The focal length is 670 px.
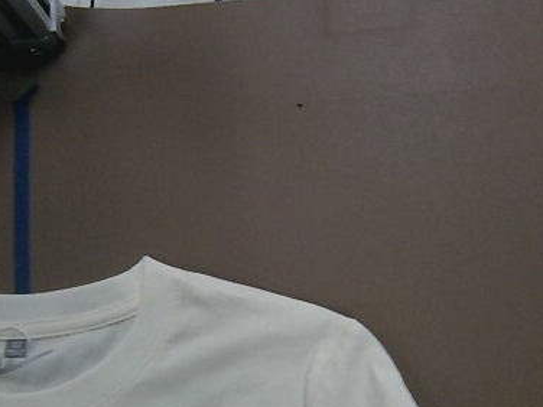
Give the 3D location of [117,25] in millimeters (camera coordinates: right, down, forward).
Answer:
(-103, -119, 456)

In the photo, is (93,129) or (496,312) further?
(93,129)

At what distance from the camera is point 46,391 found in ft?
1.338

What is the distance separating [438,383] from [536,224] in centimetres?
11.9

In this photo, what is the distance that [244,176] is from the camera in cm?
43.4

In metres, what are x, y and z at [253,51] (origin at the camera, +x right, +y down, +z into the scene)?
(-0.012, -0.101, 0.451)

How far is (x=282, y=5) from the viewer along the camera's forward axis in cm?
45.6

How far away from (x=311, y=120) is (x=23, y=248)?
20.3 cm

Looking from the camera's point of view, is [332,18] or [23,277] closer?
[23,277]

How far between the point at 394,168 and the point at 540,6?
0.150m

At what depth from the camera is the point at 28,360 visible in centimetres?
41.2

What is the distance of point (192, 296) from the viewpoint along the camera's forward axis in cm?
41.9

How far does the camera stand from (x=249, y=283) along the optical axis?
0.420 metres

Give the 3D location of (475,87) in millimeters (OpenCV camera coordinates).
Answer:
(134, -76, 443)

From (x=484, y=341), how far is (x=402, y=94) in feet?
0.548

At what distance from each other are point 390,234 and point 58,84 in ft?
0.786

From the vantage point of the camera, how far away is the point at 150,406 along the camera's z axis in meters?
0.405

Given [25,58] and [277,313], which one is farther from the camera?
[25,58]

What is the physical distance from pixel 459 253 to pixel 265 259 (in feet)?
0.405

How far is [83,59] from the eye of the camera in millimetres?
451

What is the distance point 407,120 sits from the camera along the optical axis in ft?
1.442
